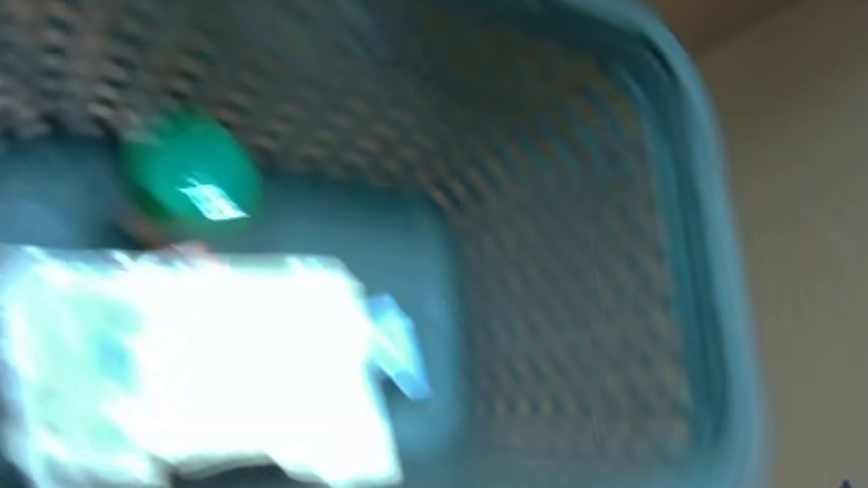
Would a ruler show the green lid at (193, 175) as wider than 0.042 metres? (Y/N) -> Y
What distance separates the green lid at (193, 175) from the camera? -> That's 0.385 metres.
